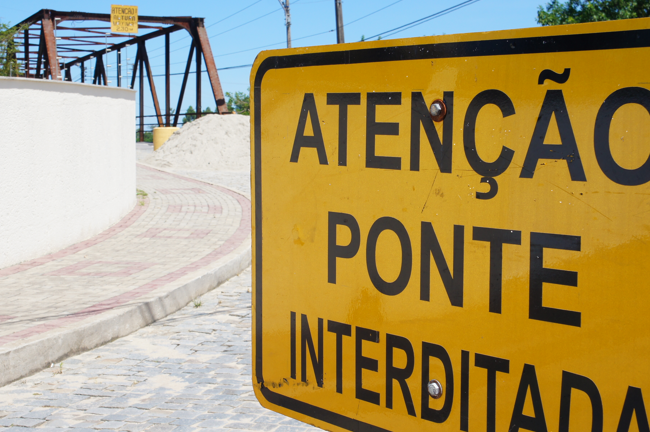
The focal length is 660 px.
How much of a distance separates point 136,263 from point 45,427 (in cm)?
425

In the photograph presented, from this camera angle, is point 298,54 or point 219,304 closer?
point 298,54

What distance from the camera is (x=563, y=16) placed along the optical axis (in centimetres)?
3885

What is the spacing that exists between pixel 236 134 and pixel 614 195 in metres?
23.8

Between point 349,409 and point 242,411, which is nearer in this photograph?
point 349,409

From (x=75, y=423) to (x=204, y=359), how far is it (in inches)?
52.3

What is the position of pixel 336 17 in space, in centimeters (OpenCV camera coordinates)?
(39, -662, 2201)

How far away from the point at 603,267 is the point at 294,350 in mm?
639

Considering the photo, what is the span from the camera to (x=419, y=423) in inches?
47.6

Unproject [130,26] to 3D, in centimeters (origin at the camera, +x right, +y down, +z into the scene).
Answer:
(-746, -728, 2493)

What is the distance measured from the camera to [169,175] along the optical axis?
19.5 metres

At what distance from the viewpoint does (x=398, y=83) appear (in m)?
1.21

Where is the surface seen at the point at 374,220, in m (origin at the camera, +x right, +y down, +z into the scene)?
(0.09, 0.01, 1.25)

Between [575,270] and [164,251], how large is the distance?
315 inches

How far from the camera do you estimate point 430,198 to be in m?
1.18

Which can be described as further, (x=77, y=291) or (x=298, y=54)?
(x=77, y=291)

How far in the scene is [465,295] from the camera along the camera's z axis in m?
1.15

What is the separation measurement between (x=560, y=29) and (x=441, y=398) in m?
0.65

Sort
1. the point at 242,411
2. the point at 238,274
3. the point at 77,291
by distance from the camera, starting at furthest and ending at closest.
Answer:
the point at 238,274 → the point at 77,291 → the point at 242,411

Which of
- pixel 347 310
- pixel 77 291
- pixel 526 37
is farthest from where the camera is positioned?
pixel 77 291

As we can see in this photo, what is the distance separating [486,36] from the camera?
1107mm

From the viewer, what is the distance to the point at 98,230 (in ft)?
32.6

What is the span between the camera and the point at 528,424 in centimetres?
109
